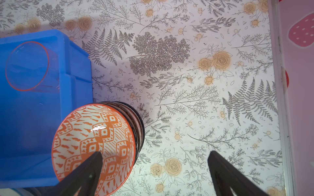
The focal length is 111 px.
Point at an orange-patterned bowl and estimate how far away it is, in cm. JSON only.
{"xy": [94, 140], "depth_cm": 19.7}
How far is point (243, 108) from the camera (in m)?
0.260
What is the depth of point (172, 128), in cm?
26.7
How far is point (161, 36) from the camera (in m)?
0.282
